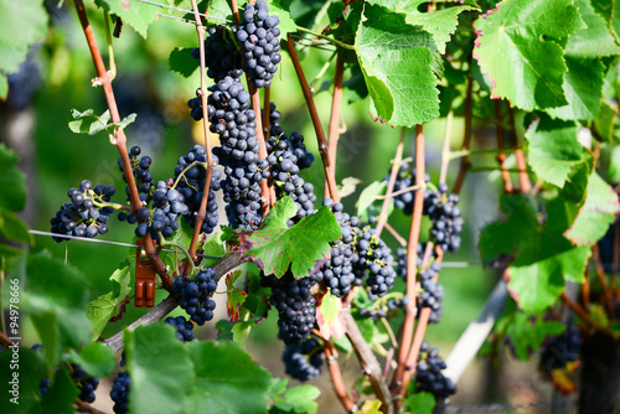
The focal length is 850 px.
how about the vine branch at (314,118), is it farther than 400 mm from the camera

Yes

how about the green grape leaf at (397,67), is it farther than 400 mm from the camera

Yes

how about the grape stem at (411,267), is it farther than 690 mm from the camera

Yes

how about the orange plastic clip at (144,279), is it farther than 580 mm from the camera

Yes

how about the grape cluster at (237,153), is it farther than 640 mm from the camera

Yes

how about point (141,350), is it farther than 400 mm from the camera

Yes

